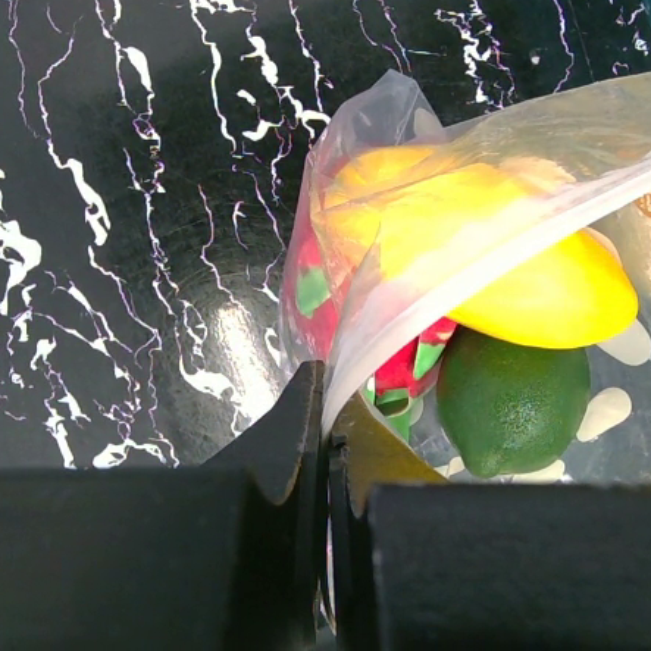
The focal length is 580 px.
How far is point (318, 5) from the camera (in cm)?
32.4
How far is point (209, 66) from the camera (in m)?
0.33
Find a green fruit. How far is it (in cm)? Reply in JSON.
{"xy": [512, 403], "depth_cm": 23.8}
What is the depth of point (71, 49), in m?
0.33
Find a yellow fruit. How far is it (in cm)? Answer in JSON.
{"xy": [553, 291], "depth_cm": 20.7}
